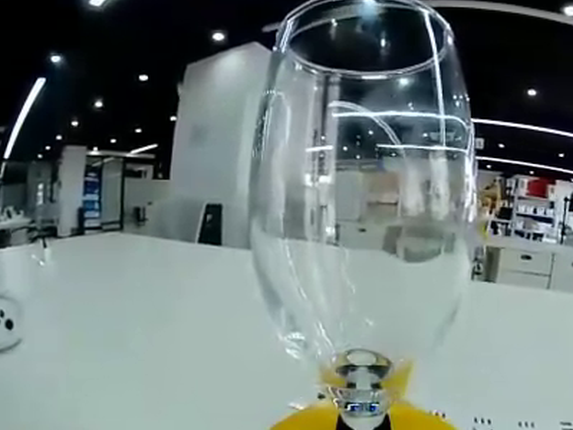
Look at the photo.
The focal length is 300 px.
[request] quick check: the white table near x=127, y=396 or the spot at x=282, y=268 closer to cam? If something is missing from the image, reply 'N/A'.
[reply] spot at x=282, y=268
